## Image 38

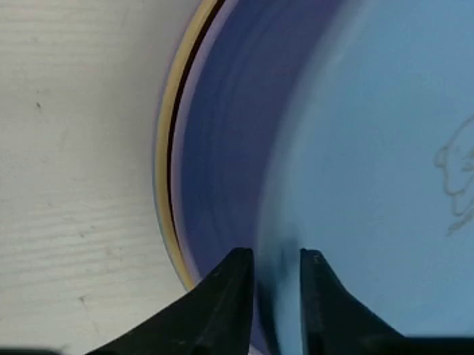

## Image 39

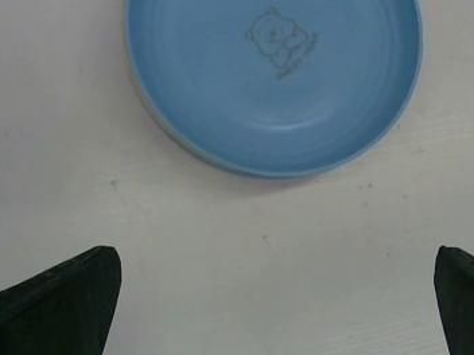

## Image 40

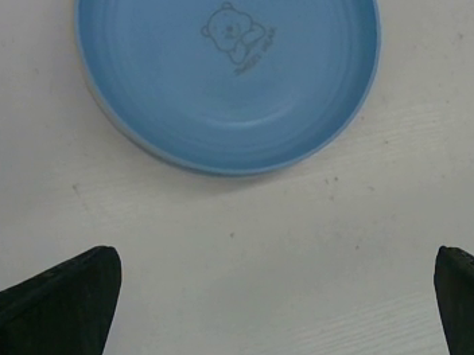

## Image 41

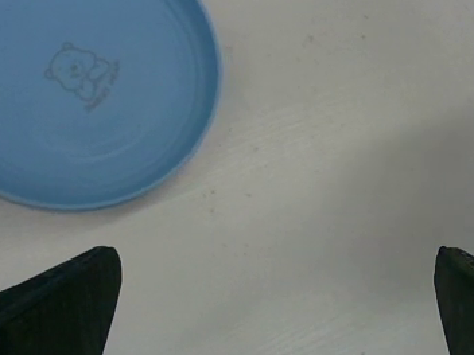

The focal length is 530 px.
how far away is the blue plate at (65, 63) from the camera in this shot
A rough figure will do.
0.41 meters.
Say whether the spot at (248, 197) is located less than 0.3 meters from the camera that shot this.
No.
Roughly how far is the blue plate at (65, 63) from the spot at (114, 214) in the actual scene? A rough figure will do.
0.12 meters.
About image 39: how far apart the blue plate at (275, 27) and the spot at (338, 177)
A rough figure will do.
0.13 meters.
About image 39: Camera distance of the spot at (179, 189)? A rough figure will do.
0.42 meters.
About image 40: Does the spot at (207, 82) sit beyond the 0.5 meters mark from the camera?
No.
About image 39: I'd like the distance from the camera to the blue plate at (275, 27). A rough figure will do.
0.39 meters.
